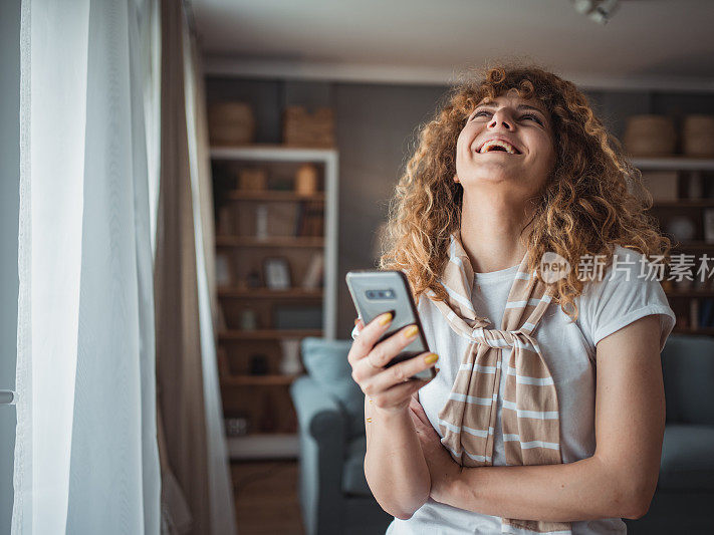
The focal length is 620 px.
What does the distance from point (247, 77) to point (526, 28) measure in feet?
6.92

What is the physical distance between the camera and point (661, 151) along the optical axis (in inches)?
185

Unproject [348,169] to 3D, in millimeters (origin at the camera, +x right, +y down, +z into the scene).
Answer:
(-63, -780, 4922)

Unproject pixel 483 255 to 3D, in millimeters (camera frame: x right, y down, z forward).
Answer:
(227, -22, 1114)

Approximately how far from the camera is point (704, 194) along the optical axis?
16.2 feet

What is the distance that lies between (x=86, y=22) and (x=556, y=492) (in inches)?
51.0

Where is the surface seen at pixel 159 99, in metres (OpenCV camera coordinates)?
(-0.73, -0.62, 2.29)

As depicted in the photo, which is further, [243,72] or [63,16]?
[243,72]

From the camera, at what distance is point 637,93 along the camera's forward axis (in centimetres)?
501

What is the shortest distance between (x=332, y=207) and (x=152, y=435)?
2.91 m

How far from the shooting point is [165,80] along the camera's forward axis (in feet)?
7.42

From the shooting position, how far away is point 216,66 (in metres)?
4.64

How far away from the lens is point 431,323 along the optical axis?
1.09 metres

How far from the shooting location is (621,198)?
116 cm

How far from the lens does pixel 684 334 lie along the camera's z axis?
488 cm

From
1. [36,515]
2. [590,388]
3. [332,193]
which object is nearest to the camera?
[590,388]

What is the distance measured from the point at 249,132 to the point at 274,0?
121cm

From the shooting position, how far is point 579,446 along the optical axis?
989 millimetres

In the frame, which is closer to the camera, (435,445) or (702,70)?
(435,445)

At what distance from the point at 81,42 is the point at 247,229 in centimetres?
336

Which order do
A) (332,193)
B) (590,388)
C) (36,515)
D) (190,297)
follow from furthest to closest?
1. (332,193)
2. (190,297)
3. (36,515)
4. (590,388)

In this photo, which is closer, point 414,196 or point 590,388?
point 590,388

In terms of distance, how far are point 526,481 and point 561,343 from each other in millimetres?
222
